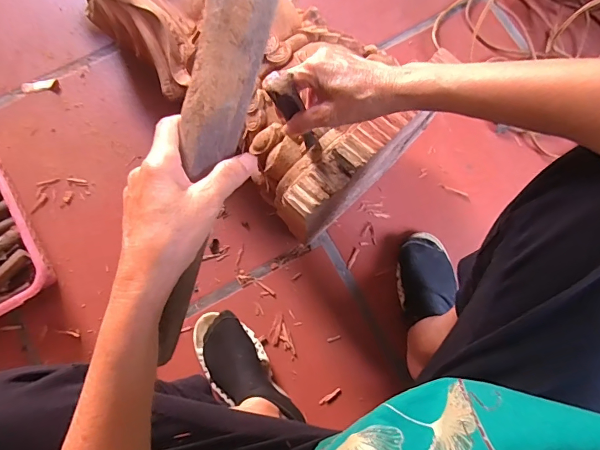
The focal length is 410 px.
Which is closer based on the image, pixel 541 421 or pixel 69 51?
pixel 541 421

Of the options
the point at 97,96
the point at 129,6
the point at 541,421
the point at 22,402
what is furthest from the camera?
the point at 97,96

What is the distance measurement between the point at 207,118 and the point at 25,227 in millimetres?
477

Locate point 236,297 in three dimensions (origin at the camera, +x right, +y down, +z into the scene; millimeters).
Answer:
(-107, 121, 674)

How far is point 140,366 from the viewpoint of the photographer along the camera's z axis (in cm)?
27.2

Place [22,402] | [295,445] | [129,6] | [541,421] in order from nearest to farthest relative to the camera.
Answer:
[541,421] → [22,402] → [295,445] → [129,6]

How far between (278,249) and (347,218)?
13.2cm

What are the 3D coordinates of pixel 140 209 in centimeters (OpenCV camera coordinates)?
(-11.0, -1.1, 27.8)

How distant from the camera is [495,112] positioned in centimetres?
32.4

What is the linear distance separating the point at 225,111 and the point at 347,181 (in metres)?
0.23

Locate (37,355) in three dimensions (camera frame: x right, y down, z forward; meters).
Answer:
(-0.426, 0.212, 0.646)

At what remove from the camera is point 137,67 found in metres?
0.69

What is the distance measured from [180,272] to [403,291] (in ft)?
1.51

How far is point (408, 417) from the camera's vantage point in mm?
312

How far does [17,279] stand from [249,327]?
376 mm

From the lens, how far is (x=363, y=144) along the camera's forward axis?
50.6 cm

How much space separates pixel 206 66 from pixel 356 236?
1.482 ft

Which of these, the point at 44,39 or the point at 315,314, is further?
the point at 44,39

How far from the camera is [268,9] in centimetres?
31.1

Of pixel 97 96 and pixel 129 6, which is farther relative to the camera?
pixel 97 96

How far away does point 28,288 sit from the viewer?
60.3cm

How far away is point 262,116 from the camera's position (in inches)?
21.46

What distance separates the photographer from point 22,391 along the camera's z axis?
1.003 feet
